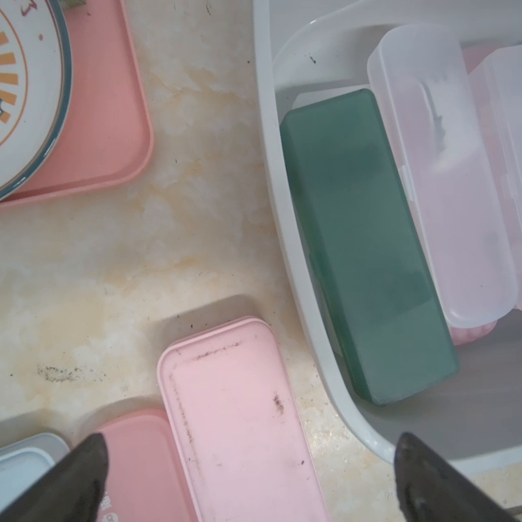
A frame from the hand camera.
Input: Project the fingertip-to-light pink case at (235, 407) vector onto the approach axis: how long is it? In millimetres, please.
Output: 82
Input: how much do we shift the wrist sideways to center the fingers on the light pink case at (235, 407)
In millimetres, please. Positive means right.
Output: -4
